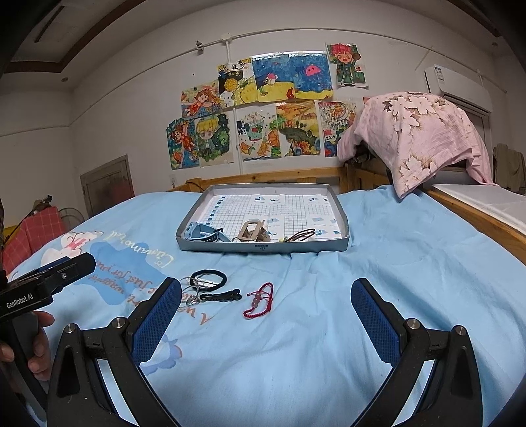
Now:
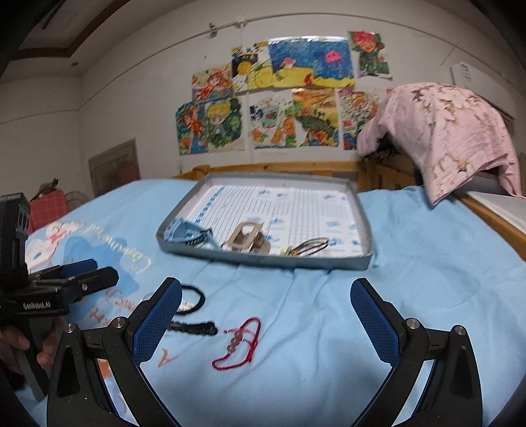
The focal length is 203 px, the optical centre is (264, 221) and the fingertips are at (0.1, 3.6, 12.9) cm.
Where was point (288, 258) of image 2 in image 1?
[286, 243]
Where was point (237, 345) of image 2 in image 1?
[258, 302]
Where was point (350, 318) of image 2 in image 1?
[336, 277]
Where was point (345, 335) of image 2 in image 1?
[334, 287]
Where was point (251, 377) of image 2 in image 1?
[270, 320]
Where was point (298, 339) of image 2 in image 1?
[300, 291]
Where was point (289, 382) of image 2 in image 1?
[297, 317]
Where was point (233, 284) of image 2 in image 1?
[247, 266]
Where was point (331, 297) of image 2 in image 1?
[321, 266]
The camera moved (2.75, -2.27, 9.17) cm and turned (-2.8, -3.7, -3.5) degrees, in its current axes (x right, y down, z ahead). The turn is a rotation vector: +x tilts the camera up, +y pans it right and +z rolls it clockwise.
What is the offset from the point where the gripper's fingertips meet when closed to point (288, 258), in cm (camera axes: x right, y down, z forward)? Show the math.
Match in image 1: (286, 243)
Lens distortion: small
With the camera's turn undone = (286, 243) rotated by (2.8, 3.7, 3.5) degrees = (298, 235)
Shift in y = 235 − 258 = -23 px
Pixels from centre = 235 − 221 = 14 px
Depth = (focal length × move down − pixels from centre × move ahead) ÷ shift = (203 × (-2.27) − 14 × 9.17) ÷ (-23) = (-460.81 − 128.38) ÷ (-23) = -589.19 ÷ (-23) = 25.6 cm
Right of the camera = (x − centre x) × depth ÷ focal length = (288 − 264) × 25.6 ÷ 203 = 3.0 cm
Down from the camera = (y − centre y) × depth ÷ focal length = (258 − 221) × 25.6 ÷ 203 = 4.7 cm
Offset = (right, down, depth) − fingertips = (3.0, 4.7, 25.6) − (0.1, 3.6, 12.9) = (2.9, 1.1, 12.7) cm
Would the fingertips close on that exact spot? no
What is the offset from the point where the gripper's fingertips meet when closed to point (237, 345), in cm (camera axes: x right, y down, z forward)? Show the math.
Match in image 1: (258, 302)
Lens distortion: too large to triangulate
Depth by eye ≈ 16.0 cm
Right of the camera ≈ -2.5 cm
Down from the camera ≈ 11.3 cm
Offset = (right, down, depth) − fingertips = (-2.5, 11.3, 16.0) − (0.1, 3.6, 12.9) = (-2.6, 7.7, 3.1) cm
Would the fingertips close on that exact spot? no
